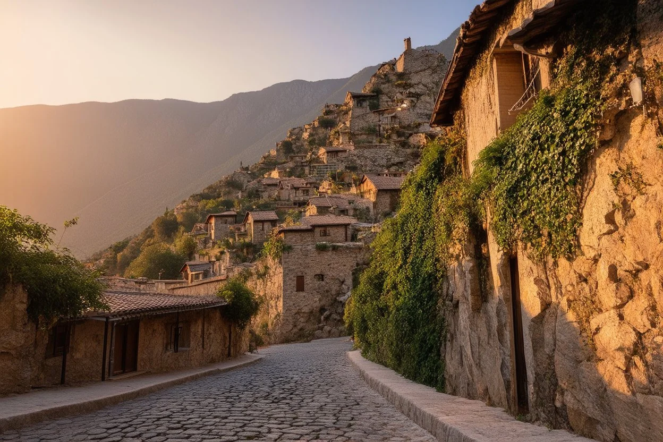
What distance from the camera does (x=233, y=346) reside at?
2448cm

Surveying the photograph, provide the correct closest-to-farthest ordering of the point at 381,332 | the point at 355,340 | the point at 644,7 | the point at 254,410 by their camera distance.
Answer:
the point at 644,7 → the point at 254,410 → the point at 381,332 → the point at 355,340

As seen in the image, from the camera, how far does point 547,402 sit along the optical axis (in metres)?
5.87

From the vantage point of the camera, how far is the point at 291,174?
78.4 m

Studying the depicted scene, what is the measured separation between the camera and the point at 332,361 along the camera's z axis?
66.9ft

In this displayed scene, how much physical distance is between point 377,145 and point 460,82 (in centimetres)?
6241

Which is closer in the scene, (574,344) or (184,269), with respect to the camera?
(574,344)

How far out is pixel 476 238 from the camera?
8.66 meters

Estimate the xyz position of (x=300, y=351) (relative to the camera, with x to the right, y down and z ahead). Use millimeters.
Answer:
(-1751, 7349, 27234)

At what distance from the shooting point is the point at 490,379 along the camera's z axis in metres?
7.75

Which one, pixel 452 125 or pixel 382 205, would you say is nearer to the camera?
pixel 452 125

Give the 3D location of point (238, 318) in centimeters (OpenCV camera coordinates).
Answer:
(-458, 479, 2377)

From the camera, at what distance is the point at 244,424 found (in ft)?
25.0

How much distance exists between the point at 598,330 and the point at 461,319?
4.39m

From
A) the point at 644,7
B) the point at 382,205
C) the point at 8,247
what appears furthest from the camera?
the point at 382,205

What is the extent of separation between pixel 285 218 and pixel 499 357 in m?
53.6

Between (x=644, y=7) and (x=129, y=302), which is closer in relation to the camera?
(x=644, y=7)

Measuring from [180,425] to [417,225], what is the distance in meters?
7.27

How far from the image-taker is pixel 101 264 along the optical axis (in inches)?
3073

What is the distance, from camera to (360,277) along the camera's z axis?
749 inches

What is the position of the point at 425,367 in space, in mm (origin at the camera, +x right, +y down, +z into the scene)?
(2182, 3407, 11250)

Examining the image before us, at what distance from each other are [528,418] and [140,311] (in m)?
12.0

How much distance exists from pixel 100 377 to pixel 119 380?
552 millimetres
